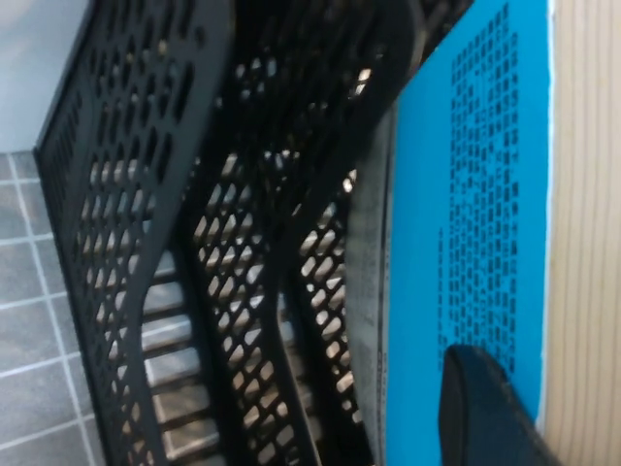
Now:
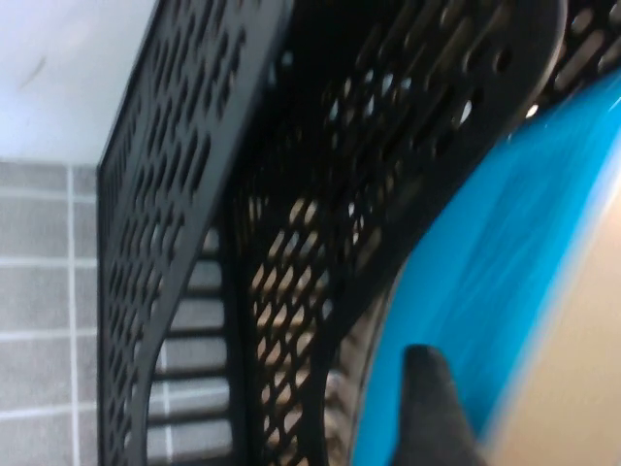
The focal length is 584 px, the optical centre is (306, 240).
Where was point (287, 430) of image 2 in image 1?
[249, 344]
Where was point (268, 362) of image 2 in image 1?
[222, 295]
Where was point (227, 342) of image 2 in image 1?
[181, 284]
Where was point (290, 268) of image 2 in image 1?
[232, 215]
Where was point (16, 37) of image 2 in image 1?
out of view
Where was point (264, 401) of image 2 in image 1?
[223, 327]
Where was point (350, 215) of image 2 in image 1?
[272, 170]
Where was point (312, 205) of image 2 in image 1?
[239, 164]
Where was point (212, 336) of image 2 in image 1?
[168, 280]
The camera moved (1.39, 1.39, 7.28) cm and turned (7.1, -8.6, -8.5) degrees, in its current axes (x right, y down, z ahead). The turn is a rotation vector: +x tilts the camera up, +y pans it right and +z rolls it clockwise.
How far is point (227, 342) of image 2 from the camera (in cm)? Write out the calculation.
In image 1: (181, 284)
Lens distortion: small
Corrected for the turn = (181, 284) rotated by (-7.1, 8.6, 8.5) degrees = (259, 343)
Parallax in x = 259 - 227 = 32 px
Pixels from centre = 259 - 306 = -47 px
Depth = (focal length · move right - pixels from centre · move ahead) / parallax = (584 · 1.39 - (-47) · 7.28) / 32 = (811.76 - (-342.16)) / 32 = 1153.92 / 32 = 36.1 cm
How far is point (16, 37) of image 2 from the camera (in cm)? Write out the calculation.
In image 1: out of view, so can't triangulate
Estimated depth ≈ 26.8 cm
